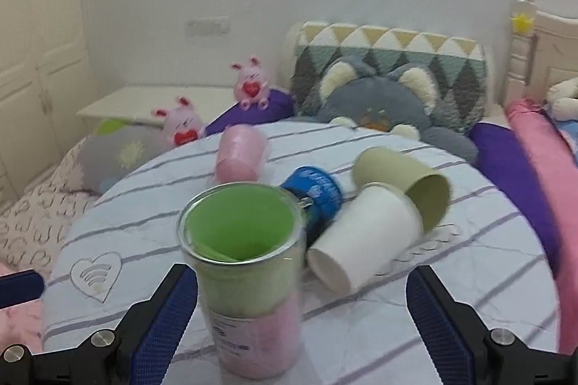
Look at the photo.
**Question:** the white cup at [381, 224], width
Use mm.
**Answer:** 61 millimeters.

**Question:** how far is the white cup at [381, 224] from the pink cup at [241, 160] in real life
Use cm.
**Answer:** 18.9 centimeters.

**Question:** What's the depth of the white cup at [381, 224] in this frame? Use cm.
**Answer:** 27.7 centimeters.

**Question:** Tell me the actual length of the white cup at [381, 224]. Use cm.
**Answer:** 10.3 centimeters.

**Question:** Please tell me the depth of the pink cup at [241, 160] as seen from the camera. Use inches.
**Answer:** 15.4 inches.

